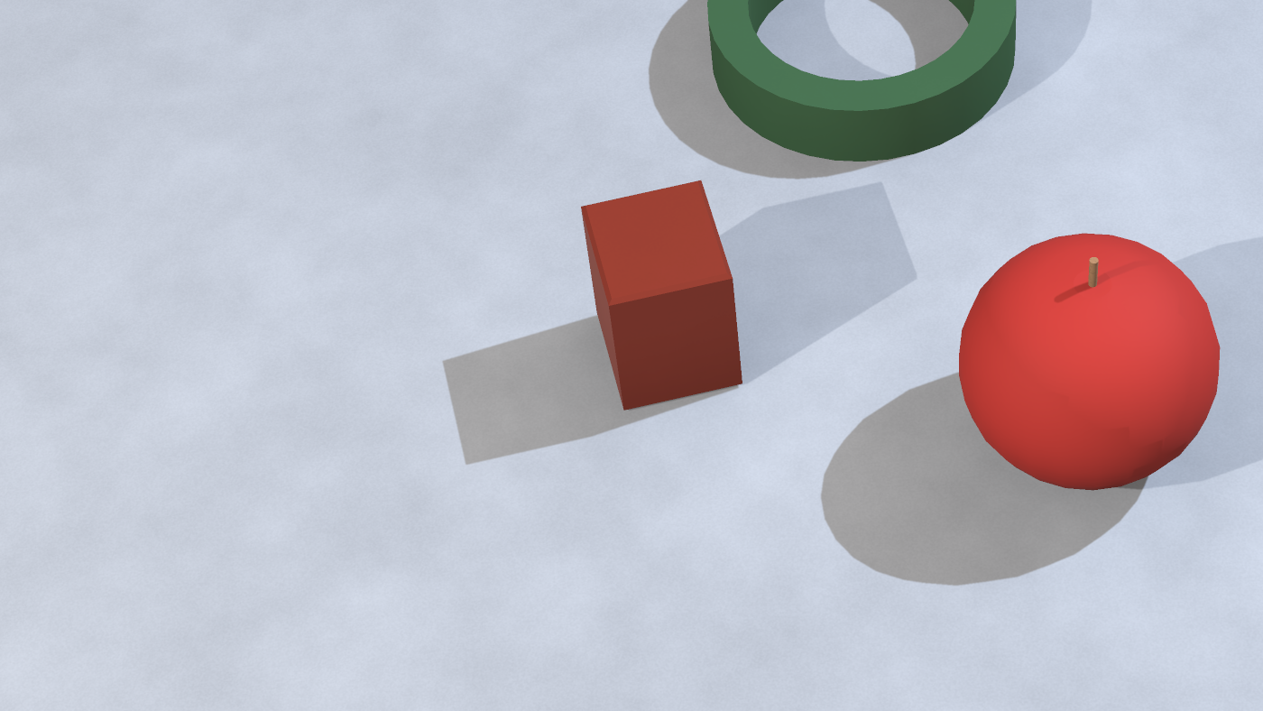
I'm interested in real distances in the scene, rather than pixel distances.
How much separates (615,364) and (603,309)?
1.8cm

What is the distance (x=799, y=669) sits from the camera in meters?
0.83

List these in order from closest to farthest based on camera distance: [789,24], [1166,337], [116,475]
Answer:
[1166,337]
[116,475]
[789,24]

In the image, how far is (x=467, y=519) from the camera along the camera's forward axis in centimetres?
87.0

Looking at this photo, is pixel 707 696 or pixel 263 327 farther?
pixel 263 327

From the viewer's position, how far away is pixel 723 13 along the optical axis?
0.96m

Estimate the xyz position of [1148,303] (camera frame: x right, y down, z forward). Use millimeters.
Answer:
(147, -15, 813)

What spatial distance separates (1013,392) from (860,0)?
22.7 cm

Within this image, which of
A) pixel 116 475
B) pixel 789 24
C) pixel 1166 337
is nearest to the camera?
pixel 1166 337

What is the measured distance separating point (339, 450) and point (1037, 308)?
0.22 metres

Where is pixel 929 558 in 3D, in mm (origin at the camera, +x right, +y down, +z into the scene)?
(88, 60, 846)

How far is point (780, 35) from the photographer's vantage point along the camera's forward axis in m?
0.99

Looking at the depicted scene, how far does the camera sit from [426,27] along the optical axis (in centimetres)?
100.8

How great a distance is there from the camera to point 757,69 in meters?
0.95

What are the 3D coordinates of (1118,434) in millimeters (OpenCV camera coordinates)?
(138, 22, 812)

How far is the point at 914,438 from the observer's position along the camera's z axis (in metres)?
0.88

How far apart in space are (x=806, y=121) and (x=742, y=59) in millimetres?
31

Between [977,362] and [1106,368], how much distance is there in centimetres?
4.0

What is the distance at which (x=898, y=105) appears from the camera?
931mm

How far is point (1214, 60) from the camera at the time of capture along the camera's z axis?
37.97 inches

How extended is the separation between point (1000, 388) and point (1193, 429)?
2.28 inches

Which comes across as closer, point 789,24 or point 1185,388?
point 1185,388
